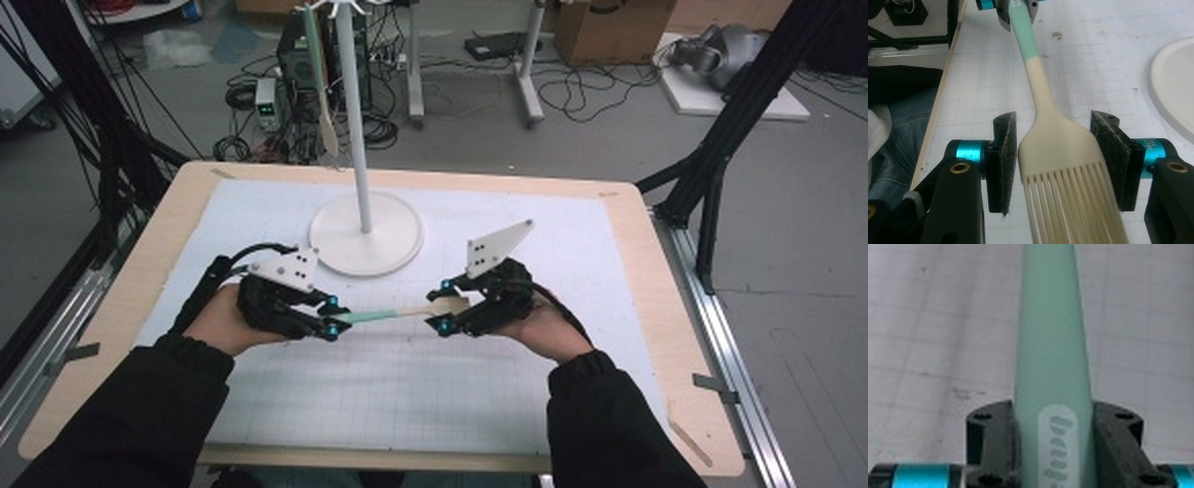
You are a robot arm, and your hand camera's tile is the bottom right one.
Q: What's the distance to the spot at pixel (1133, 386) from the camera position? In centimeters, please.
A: 25.7 cm or so.
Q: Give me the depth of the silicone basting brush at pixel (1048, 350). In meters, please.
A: Maybe 0.126 m.
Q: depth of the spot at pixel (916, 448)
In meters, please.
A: 0.232 m, roughly.
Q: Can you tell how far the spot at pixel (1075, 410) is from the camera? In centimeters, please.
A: I'd say 11.0 cm.
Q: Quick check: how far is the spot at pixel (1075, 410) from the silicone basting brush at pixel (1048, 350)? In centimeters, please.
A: Approximately 2.1 cm.
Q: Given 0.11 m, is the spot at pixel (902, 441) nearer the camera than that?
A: No
